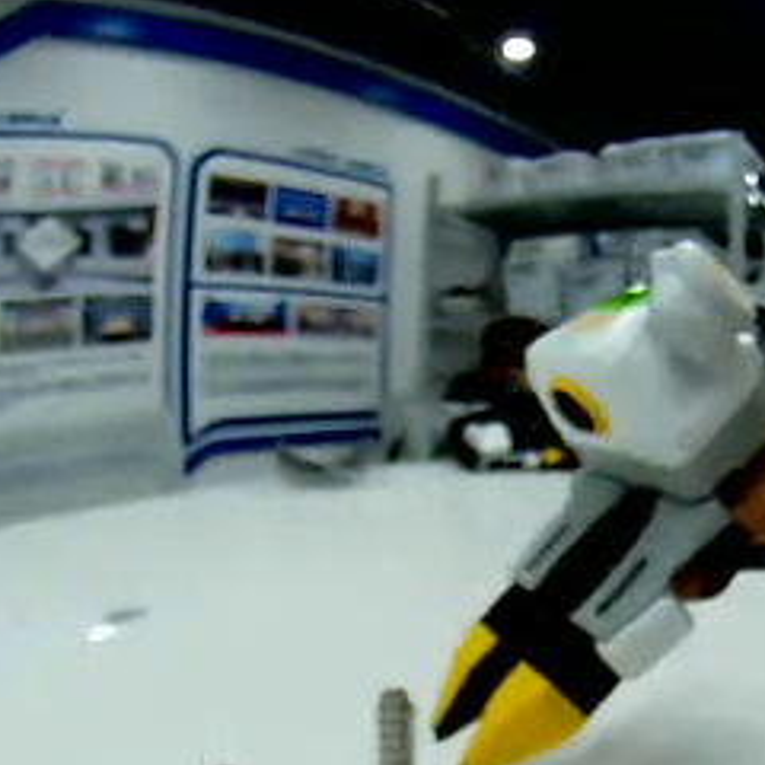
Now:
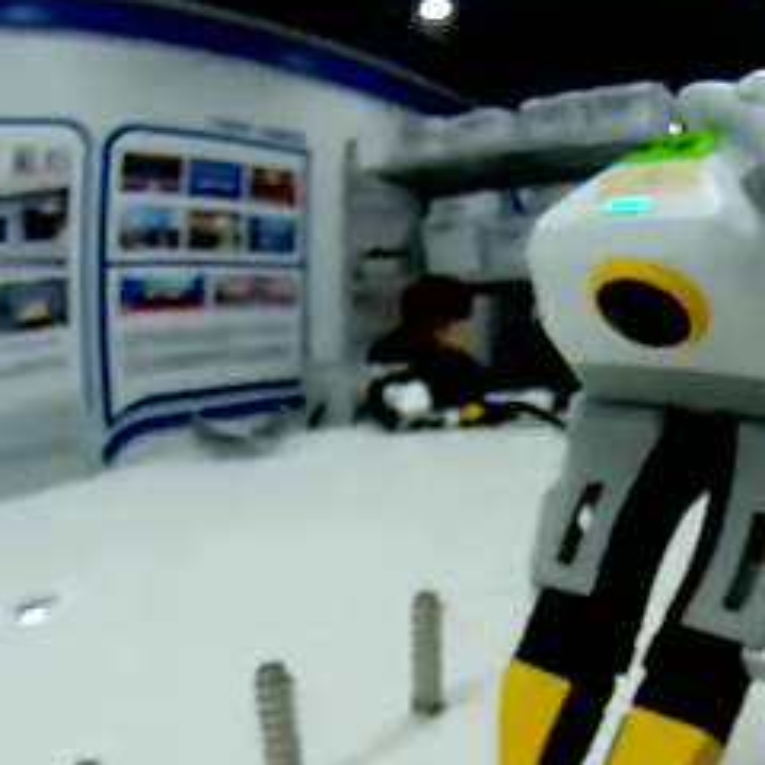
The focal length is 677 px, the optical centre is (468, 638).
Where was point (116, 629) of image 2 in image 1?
[208, 644]
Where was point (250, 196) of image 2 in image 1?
[334, 226]
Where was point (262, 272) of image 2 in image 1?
[345, 303]
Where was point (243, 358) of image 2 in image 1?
[323, 387]
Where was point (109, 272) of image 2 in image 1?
[194, 293]
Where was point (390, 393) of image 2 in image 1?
[470, 432]
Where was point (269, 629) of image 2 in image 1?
[360, 657]
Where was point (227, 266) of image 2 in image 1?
[310, 294]
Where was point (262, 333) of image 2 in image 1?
[343, 363]
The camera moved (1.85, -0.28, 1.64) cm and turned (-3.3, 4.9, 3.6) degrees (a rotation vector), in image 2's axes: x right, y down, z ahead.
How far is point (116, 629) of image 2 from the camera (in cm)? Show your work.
Same point in image 1: (208, 644)
Lens distortion: too large to triangulate
Depth by eye ≈ 40.3 cm
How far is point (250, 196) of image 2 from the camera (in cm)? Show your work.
Same point in image 1: (334, 226)
Lens distortion: too large to triangulate
Depth by eye ≈ 210.4 cm
